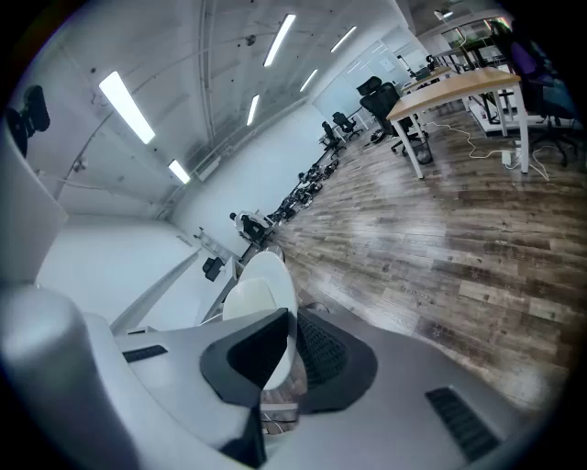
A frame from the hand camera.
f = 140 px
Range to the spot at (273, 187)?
It's 4.98m away.
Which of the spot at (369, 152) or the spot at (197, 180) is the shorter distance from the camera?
The spot at (369, 152) is closer to the camera.
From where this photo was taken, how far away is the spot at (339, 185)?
Approximately 2.59m.
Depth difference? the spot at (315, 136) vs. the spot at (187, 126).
It's 3.30m deeper.
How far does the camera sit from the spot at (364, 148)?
Looks like 2.85m.
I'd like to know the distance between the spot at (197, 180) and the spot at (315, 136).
That's roughly 5.22m.
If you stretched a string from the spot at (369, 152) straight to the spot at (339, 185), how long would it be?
My estimate is 1.06m.
